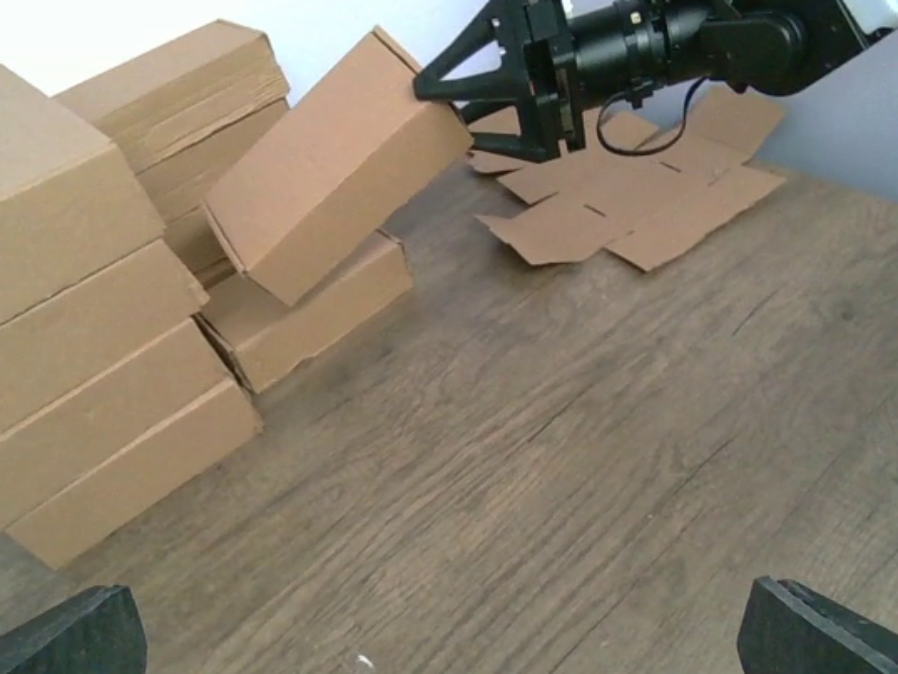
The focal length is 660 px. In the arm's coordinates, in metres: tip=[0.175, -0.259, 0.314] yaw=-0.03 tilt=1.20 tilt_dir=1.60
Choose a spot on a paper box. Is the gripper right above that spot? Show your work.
Paper box: pixel (191, 440)
Where the gripper would land: below the image
Gap right in the image: about -0.230 m
Gap up in the image: about 0.269 m
Image right, in the arm's axes = (cos(yaw), sin(yaw)) = (cos(-0.03), sin(-0.03)) = (1.000, -0.030)
Image up, in the arm's axes = (-sin(yaw), cos(yaw)) = (0.030, 1.000)
Move = gap right * image right + gap up * image up = -0.230 * (1.000, -0.030) + 0.269 * (0.030, 1.000) = (-0.222, 0.276) m
Goal = tip + move = (0.175, -0.259) + (-0.222, 0.276) = (-0.047, 0.017) m
Length of the move = sqrt((-0.222)^2 + 0.276^2) = 0.354 m
Lined up (within 0.02 m)? 0.354 >= 0.02, so no
